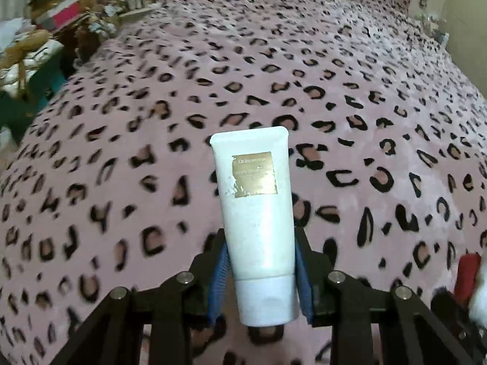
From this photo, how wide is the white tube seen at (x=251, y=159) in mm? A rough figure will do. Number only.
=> 32
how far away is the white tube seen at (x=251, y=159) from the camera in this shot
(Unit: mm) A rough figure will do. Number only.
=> 116
